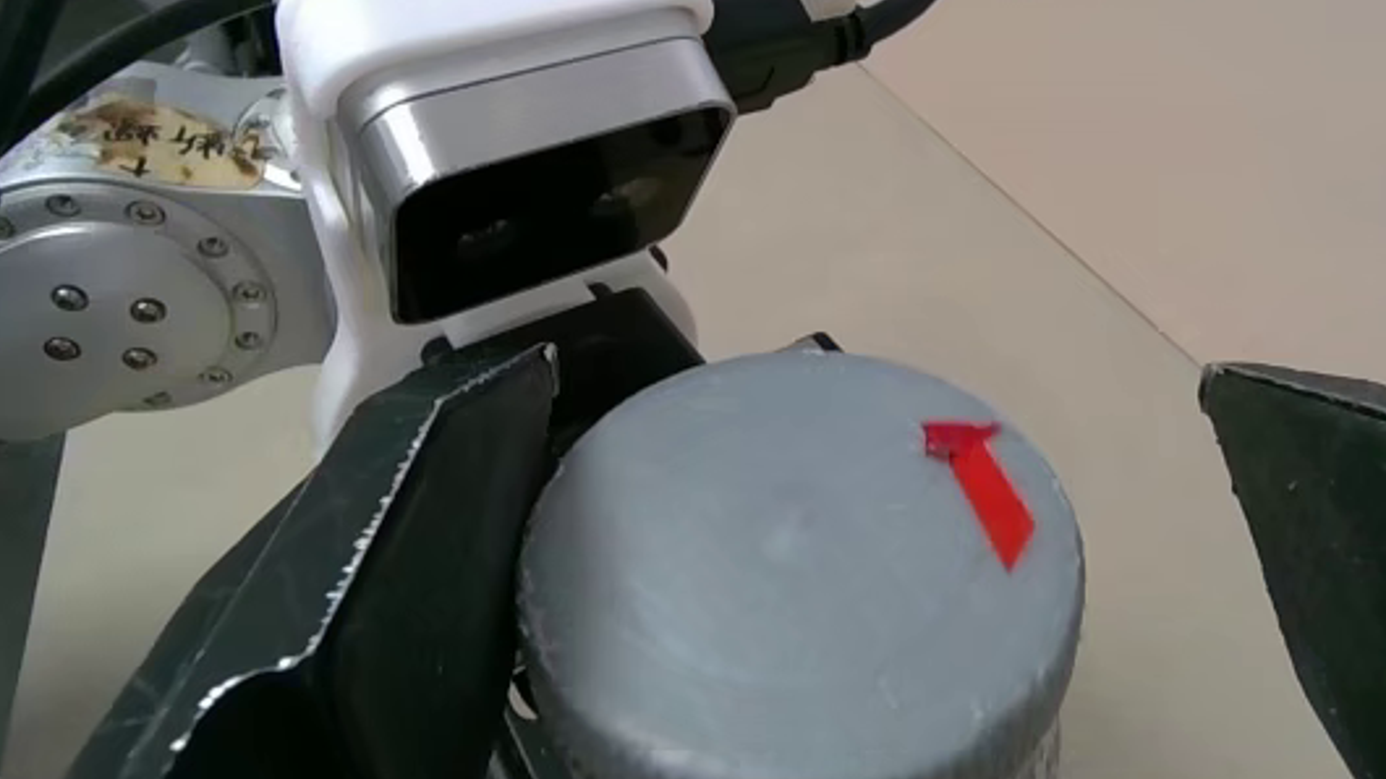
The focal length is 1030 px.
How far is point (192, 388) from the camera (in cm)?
20.3
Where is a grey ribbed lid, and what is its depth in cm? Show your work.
Position in the image: (801, 579)
Opposite edges: (532, 521), (1070, 677)
Size in the image = sqrt((1070 - 532)**2 + (677 - 521)**2) = 560 px
True size ~ 4.4 cm
Distance = focal length * true size / size in the image = 1030 * 4.4 / 560 = 8.1 cm
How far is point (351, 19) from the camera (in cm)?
10.8
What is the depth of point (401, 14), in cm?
10.8
